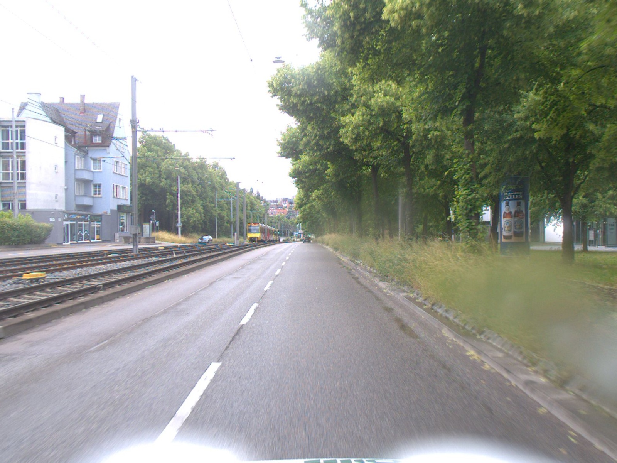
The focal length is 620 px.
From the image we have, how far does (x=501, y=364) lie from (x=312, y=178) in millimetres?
37534

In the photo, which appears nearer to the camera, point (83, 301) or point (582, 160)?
point (83, 301)

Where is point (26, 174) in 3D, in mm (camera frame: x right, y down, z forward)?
(-29755, -5757, 66249)

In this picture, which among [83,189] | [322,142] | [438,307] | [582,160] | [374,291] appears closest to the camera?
[438,307]

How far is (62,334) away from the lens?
8903 millimetres

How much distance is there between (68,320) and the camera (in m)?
10.1

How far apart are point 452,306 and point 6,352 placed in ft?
22.9

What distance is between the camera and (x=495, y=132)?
22.3 m

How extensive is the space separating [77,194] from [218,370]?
74891mm

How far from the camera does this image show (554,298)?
6.79 m

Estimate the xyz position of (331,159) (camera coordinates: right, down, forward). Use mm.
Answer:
(1255, -3741, 34206)

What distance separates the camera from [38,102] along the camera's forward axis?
75.9 metres

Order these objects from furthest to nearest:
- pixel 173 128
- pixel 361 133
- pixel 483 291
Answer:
pixel 173 128 > pixel 361 133 > pixel 483 291

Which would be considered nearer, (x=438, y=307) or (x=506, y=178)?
(x=438, y=307)

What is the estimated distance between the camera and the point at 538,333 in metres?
6.91

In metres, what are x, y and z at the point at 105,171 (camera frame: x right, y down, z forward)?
(-25.72, -7.19, 79.26)

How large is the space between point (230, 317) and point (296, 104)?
45.6ft

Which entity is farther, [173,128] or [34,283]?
[173,128]

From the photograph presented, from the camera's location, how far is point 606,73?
648 inches

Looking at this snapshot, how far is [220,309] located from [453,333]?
15.5 ft

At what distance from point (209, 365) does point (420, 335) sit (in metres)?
3.53

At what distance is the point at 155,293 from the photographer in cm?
1433

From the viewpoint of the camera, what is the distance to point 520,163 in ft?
92.0
